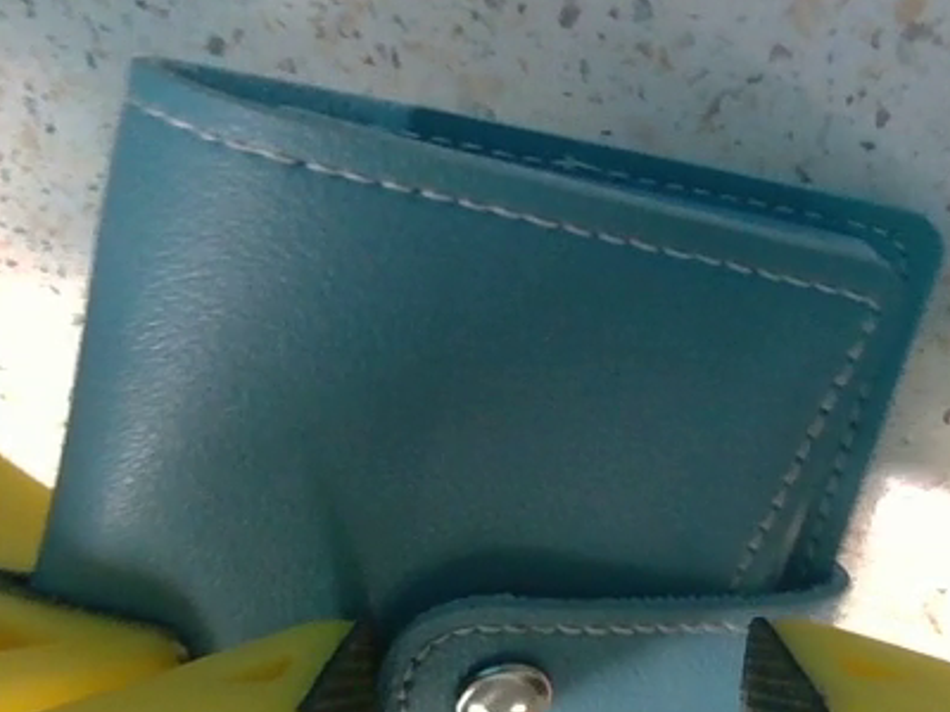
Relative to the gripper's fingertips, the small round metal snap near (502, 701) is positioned 0.2 in left, 0.1 in down and 0.1 in back.
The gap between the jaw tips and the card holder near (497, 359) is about 1.3 in.
